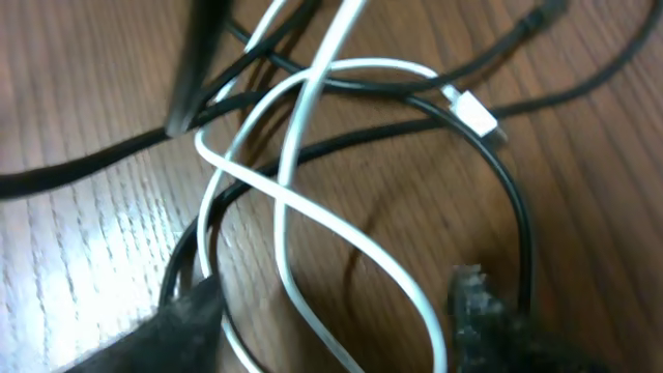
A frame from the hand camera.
**Question:** Okay, the point at (503, 221) versus the point at (588, 30): which one's closer to the camera?
(A) the point at (503, 221) (B) the point at (588, 30)
**Answer:** (A)

**Question:** From where this photo was taken, how far away is the point at (194, 218)?
(A) 31 mm (B) 64 mm (C) 131 mm
**Answer:** (C)

**Question:** Please report the distance between the lens and the point at (80, 147).
(A) 137 mm (B) 78 mm
**Answer:** (A)

